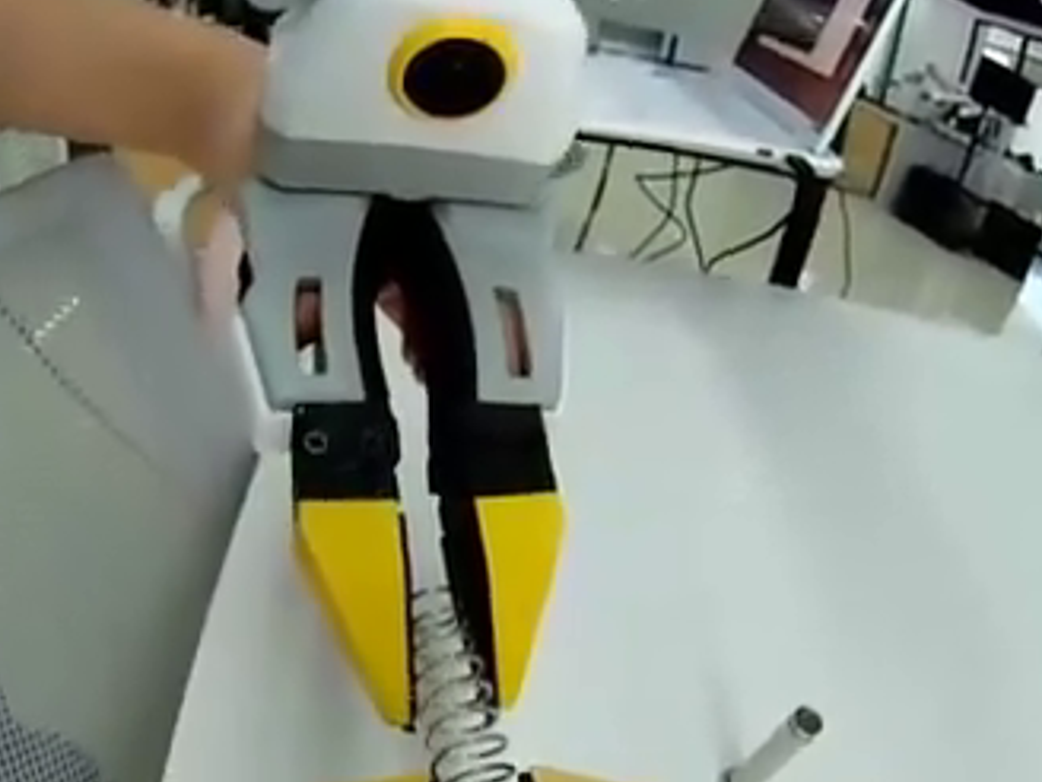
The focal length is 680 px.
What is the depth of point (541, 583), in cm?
14.4
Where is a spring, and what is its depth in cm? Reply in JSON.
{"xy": [474, 780], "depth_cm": 12.3}
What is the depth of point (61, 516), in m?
0.23
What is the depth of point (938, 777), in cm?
22.1
